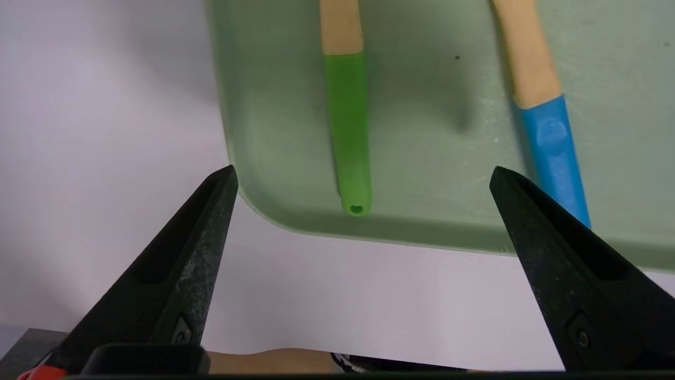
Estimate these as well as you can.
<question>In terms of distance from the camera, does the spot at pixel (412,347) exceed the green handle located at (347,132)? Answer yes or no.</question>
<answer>Yes</answer>
